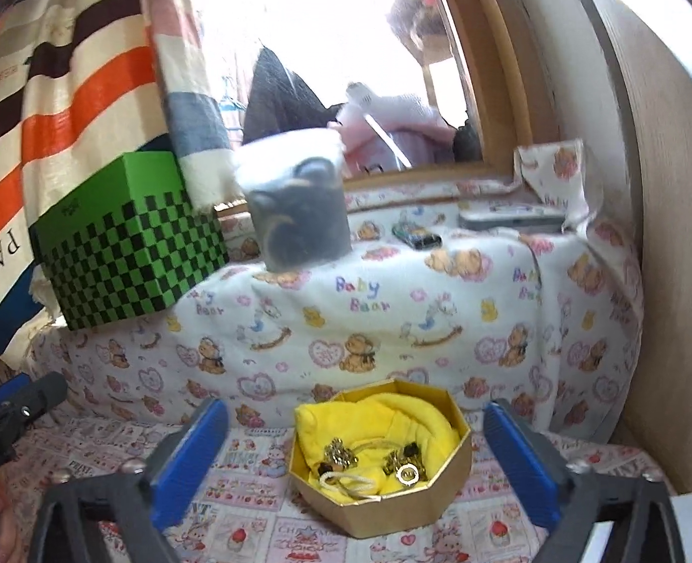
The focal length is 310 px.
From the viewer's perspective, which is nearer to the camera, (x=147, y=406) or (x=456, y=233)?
(x=456, y=233)

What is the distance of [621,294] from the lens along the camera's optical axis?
194 millimetres

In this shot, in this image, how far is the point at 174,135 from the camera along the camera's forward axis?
224mm

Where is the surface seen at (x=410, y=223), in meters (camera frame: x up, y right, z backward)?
(0.057, 0.062, -0.294)

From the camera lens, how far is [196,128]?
0.231m

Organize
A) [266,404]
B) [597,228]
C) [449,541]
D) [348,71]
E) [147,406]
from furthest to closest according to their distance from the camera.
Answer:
[348,71] → [147,406] → [266,404] → [597,228] → [449,541]

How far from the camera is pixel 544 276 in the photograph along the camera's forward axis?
19.1 centimetres

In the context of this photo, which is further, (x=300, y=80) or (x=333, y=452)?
(x=300, y=80)

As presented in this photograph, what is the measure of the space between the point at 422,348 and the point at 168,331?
0.223 metres

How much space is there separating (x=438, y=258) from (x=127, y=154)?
250 millimetres

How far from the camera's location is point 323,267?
0.230 metres

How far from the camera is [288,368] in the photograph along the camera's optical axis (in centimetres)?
24.6

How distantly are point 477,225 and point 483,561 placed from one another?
24.6 centimetres

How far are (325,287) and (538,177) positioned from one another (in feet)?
0.794

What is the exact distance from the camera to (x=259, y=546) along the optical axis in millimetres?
141

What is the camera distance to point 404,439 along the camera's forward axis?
20.5cm

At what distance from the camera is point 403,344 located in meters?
0.229

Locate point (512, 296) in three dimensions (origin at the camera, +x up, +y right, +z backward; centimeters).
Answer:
(-0.9, 12.6, -20.9)

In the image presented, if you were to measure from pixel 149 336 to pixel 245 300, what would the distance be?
4.76 inches

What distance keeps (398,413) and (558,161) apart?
0.273 m

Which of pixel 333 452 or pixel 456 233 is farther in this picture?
pixel 456 233

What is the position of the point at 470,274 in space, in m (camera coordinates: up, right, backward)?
(0.006, 0.087, -0.205)

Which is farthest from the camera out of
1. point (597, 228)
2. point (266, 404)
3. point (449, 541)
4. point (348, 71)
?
point (348, 71)
